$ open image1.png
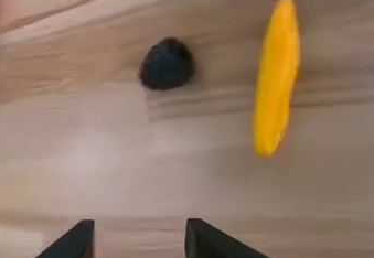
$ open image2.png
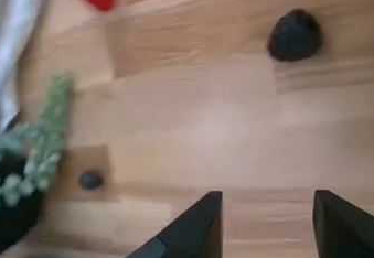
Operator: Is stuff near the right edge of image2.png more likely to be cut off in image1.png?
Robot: no
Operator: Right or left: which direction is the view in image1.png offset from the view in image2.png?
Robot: right
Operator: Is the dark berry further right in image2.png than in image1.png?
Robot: yes
